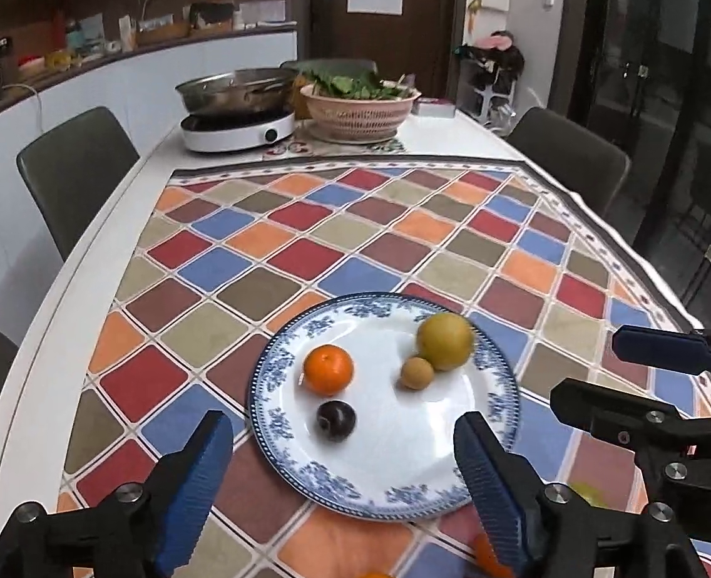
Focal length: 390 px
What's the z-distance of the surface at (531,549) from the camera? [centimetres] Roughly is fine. Depth: 6 centimetres.
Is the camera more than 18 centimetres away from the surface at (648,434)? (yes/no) no
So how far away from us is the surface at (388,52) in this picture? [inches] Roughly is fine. I'd estimate 81 inches.
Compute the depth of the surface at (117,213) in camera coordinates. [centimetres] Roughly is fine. About 54 centimetres from the camera.
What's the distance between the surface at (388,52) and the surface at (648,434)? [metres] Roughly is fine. Just about 2.48 metres.
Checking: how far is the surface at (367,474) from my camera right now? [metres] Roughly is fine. 0.24 metres, roughly.
